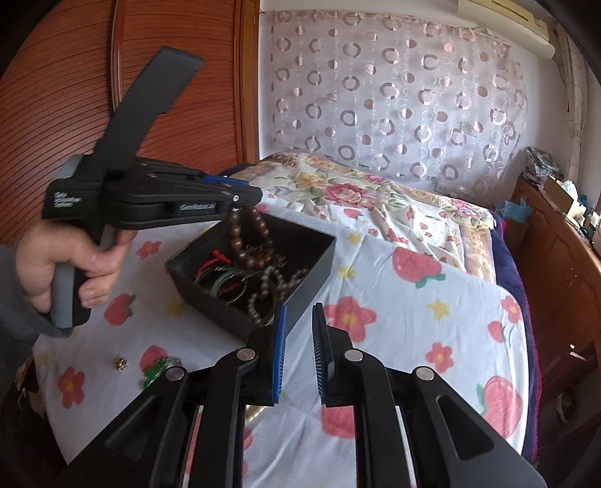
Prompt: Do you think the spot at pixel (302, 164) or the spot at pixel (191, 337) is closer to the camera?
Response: The spot at pixel (191, 337).

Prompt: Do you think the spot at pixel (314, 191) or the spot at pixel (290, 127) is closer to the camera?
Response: The spot at pixel (314, 191).

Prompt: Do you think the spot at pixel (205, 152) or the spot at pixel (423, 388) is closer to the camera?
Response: The spot at pixel (423, 388).

